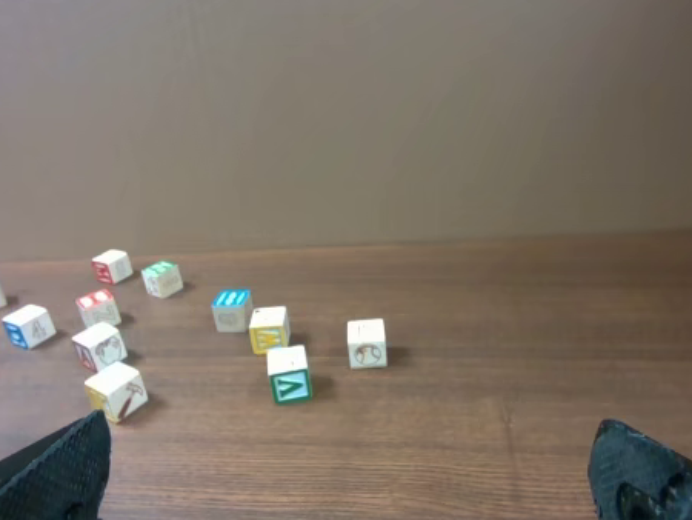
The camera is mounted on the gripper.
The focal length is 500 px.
Question: Any idea how far the small wooden cube seen at (x=114, y=386) is from the green-faced cube seen at (x=288, y=374)? [m] Round it. Answer in JSON.
Answer: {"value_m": 0.13}

Question: What's the physical length of the green-faced cube seen at (x=288, y=374)? [m] Round it. Answer in JSON.
Answer: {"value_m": 0.04}

Question: Width of the small wooden cube seen at (x=114, y=386) please. [m] Round it. Answer in JSON.
Answer: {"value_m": 0.04}

Question: In the real world, how wide is the green-faced cube seen at (x=288, y=374)? [m] Round it. Answer in JSON.
Answer: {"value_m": 0.03}

